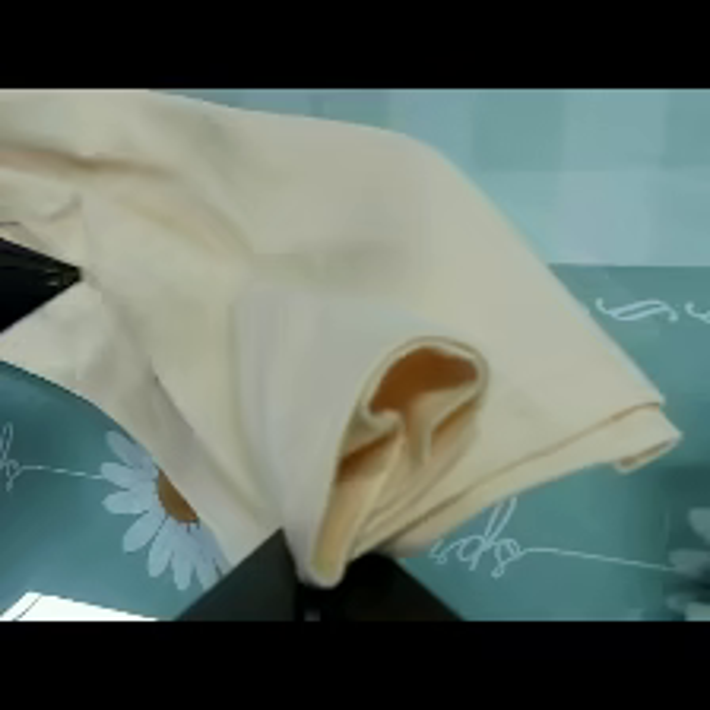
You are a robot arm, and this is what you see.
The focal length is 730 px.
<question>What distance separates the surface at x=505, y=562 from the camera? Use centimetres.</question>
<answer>About 36.7 cm</answer>
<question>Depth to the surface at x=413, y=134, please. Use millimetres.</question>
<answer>About 346 mm</answer>
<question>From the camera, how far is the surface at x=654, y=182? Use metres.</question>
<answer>About 0.310 m</answer>
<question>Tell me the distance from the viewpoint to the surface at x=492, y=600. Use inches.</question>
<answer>About 14.6 in</answer>
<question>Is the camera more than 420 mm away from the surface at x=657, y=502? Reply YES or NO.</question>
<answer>NO</answer>
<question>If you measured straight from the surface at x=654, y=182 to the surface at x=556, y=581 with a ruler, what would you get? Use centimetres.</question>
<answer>About 19.0 cm</answer>
